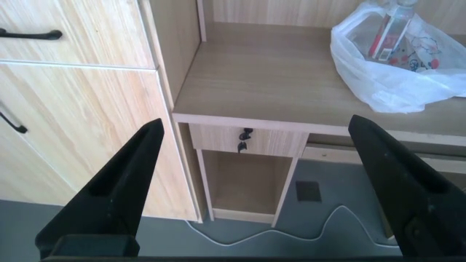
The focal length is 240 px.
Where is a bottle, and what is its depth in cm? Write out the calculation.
Pixel: (400, 12)
Edges: (381, 24), (404, 34)
Size in the image = √((404 − 381)² + (34 − 24)²) = 25 px
True size ≈ 5.2 cm
Distance from the camera = focal length × true size ÷ size in the image = 240 × 5.2 ÷ 25 = 49.9 cm
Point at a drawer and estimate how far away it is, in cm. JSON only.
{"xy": [103, 39], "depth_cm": 38.2}
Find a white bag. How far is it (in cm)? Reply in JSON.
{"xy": [395, 89], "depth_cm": 46.5}
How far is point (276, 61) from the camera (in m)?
0.616
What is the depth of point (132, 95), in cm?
46.2
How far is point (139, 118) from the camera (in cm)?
50.8
